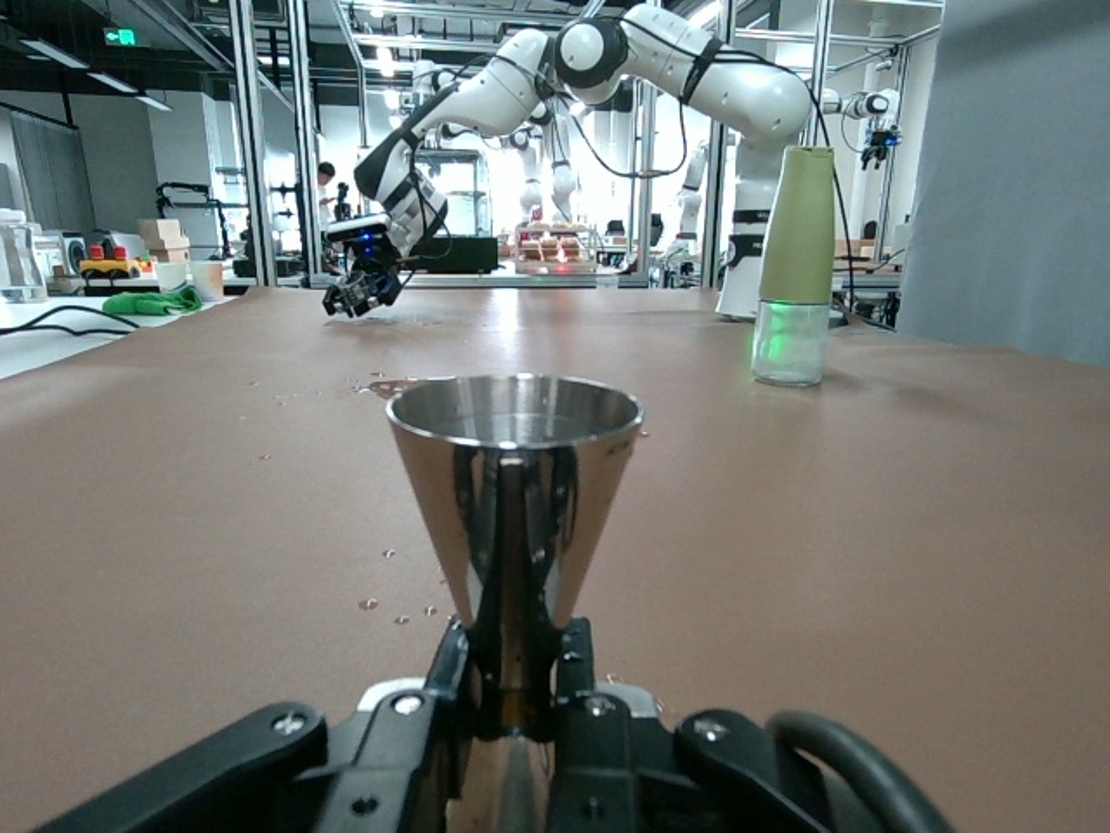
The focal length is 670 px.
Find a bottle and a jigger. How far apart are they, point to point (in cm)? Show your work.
Bottle: at (795, 285), depth ~ 66.0 cm
Jigger: at (514, 459), depth ~ 10.8 cm
Gap in the image plane ~ 27.8 cm
Depth gap = 66.0 - 10.8 = 55.2 cm
Total distance = sqrt(gap in the image plane**2 + depth gap**2) = sqrt(27.8**2 + 55.2**2) = 61.8 cm
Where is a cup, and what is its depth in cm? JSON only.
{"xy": [205, 269], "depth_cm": 152.4}
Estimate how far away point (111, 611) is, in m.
0.266
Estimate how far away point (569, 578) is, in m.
0.123
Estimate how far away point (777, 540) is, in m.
0.339
